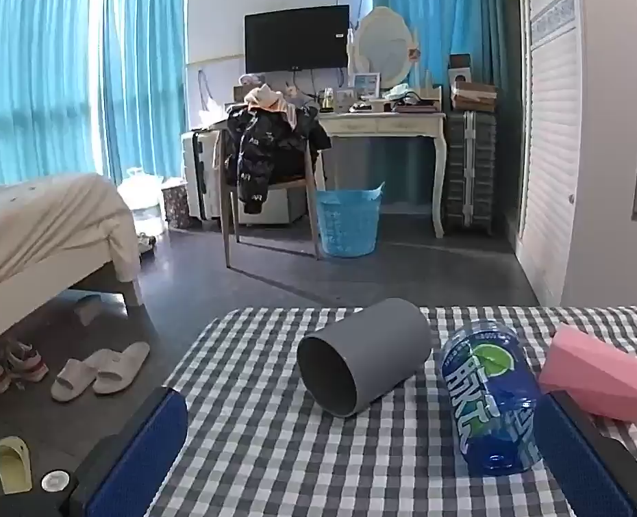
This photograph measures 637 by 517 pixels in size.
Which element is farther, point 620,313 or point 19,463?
point 19,463

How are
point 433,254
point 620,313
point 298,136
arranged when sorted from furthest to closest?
1. point 433,254
2. point 298,136
3. point 620,313

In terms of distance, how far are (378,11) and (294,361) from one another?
2.549 m

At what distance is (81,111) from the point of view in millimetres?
3037

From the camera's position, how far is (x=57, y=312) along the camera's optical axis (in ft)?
5.326

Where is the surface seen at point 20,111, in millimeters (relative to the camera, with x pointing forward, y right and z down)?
(2434, -2253, -1096)

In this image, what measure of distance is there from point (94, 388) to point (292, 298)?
87.2 centimetres

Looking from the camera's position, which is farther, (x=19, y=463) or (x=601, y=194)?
(x=601, y=194)

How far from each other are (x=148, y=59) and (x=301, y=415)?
3554 millimetres

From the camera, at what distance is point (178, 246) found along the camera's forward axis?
247.9 centimetres

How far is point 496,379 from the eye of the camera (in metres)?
0.250

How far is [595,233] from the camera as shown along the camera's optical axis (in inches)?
42.11

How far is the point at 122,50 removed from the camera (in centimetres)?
308.2

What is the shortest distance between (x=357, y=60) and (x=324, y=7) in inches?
17.83

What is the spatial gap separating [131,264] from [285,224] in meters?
1.228

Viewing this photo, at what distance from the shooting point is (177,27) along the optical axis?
2902 mm

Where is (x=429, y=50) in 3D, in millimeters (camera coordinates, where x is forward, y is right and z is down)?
(2388, 674, -1333)

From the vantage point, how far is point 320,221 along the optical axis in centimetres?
212.9

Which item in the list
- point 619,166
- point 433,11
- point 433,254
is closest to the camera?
point 619,166

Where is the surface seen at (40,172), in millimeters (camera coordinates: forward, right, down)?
(2726, -2177, -673)

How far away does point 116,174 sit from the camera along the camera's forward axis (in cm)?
340.6

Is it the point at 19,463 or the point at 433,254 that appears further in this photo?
the point at 433,254

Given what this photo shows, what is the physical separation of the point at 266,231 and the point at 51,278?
1.500 meters
